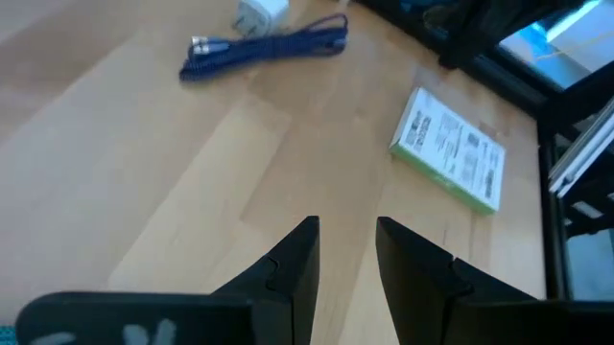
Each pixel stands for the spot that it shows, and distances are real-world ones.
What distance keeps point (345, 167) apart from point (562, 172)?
0.894 feet

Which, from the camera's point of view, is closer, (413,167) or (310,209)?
(310,209)

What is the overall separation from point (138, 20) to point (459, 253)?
0.331 metres

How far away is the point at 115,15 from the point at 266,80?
0.127 meters

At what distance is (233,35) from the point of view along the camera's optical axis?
0.916 ft

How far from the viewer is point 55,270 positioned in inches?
6.35

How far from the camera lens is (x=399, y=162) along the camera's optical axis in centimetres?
28.6

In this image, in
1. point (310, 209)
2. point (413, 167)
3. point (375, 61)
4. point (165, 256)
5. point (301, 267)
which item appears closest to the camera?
point (301, 267)

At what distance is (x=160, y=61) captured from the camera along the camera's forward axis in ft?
0.791

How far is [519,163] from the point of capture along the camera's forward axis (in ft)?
1.161

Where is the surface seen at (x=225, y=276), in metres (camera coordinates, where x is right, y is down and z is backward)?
(-0.052, 0.062, -0.192)

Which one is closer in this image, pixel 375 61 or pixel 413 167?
pixel 413 167

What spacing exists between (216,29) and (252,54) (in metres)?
0.047

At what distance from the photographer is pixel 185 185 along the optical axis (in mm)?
207

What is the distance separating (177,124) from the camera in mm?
224

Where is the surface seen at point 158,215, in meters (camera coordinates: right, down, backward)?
(-0.094, 0.024, -0.193)

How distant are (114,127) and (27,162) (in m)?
0.050

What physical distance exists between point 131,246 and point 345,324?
143mm

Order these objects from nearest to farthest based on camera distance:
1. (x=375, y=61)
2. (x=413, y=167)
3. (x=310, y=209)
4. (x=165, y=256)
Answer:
(x=165, y=256) < (x=310, y=209) < (x=413, y=167) < (x=375, y=61)

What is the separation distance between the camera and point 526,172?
0.351 metres

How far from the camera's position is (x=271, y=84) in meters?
0.270

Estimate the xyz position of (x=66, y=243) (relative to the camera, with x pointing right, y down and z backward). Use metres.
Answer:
(-0.134, 0.037, -0.169)

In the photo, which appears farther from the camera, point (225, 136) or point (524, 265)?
point (524, 265)
